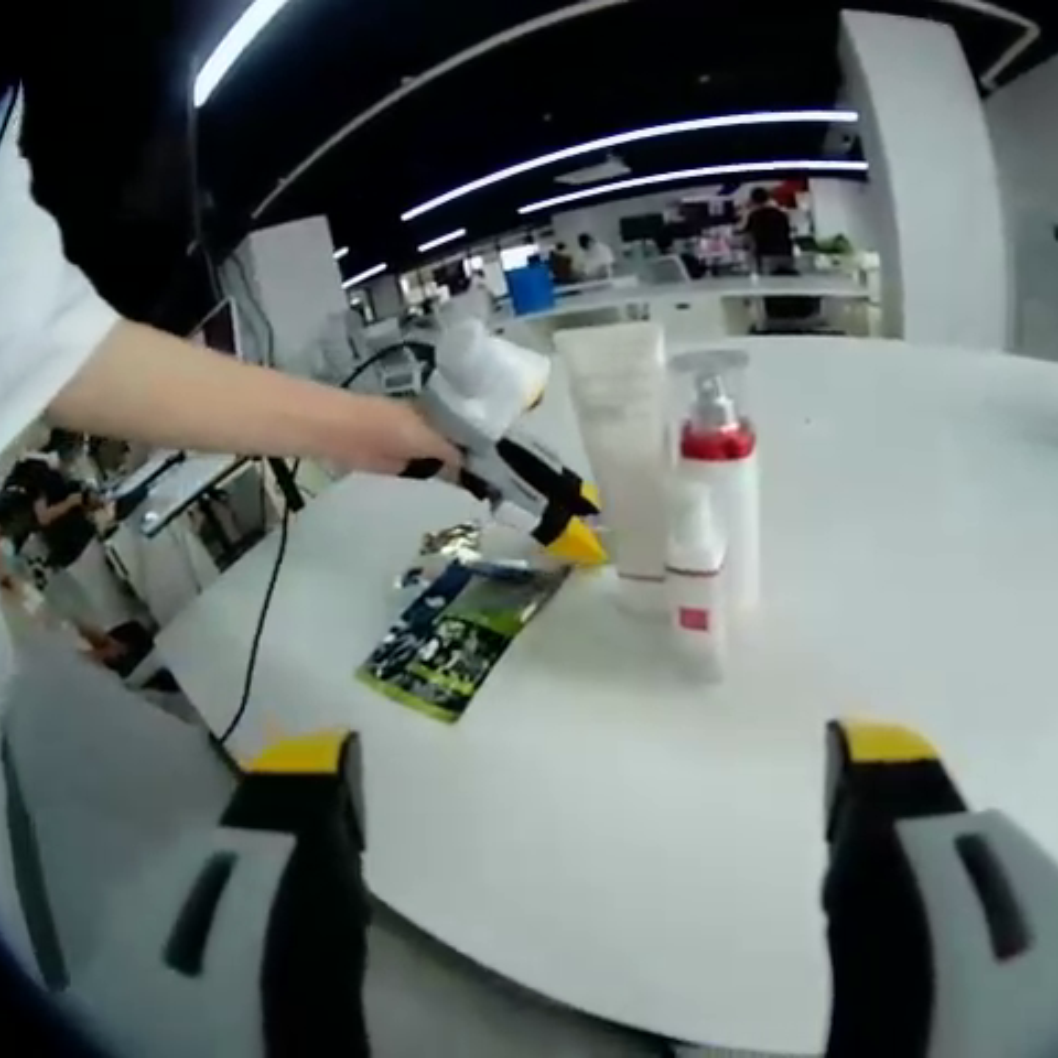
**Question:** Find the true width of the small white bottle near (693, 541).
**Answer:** 2.8 cm

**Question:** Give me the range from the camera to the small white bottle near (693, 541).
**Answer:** 20.6 cm

